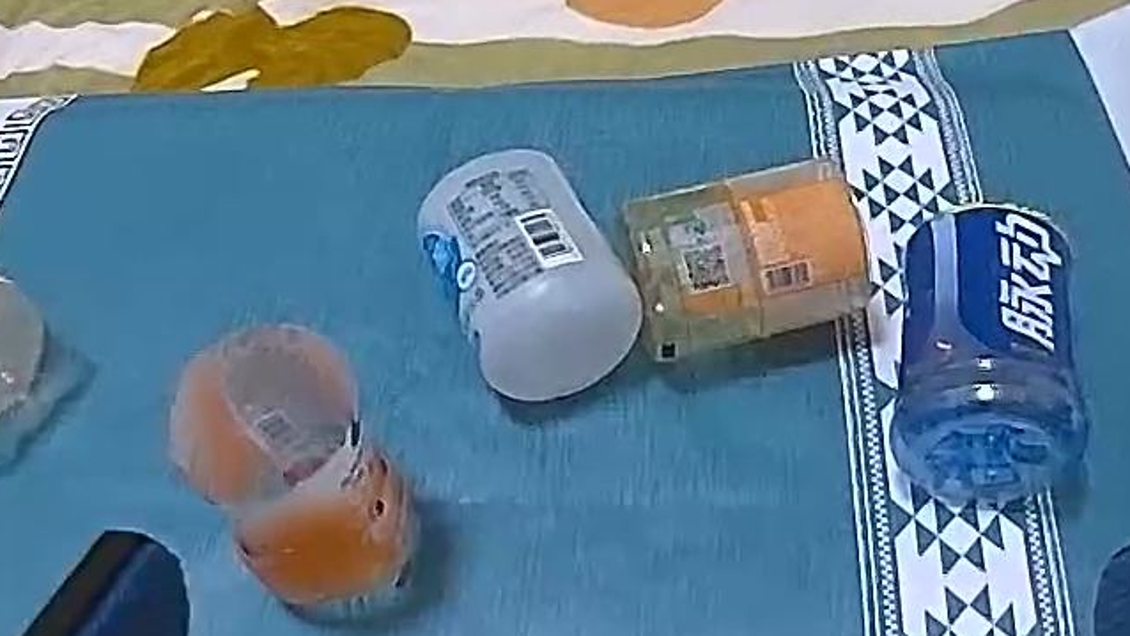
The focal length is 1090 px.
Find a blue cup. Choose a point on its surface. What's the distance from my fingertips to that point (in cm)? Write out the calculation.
Where the fingertips would meet: pixel (640, 540), depth ≈ 12.9 cm
Blue cup: pixel (989, 353), depth ≈ 32.6 cm
Ahead = object depth − fingertip depth = 32.6 − 12.9 = 19.7 cm
Right of the fingertips ≈ 11.0 cm
Down from the fingertips ≈ -0.1 cm
Straight-line distance = √(ahead² + right² + down²) = √(19.7² + 11.0² + (-0.1)²) = 22.6 cm
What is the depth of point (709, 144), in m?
0.48
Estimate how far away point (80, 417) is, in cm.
39.3
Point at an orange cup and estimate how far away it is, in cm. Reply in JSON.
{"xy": [294, 459], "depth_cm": 27.8}
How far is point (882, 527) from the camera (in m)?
0.35
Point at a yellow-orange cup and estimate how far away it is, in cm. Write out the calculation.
Position in the image: (755, 259)
Edges: (637, 286), (863, 231)
Span in pixels = √((863 − 637)² + (286 − 231)²) = 233 px
Physical span ≈ 8.0 cm
Depth = focal length × physical span ÷ span in pixels = 1090 × 8.0 ÷ 233 = 37.4 cm
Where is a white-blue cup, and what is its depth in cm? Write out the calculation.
Position in the image: (534, 273)
Edges: (481, 159), (584, 392)
Span in pixels = √((584 − 481)² + (392 − 159)²) = 255 px
Physical span ≈ 9.0 cm
Depth = focal length × physical span ÷ span in pixels = 1090 × 9.0 ÷ 255 = 38.5 cm
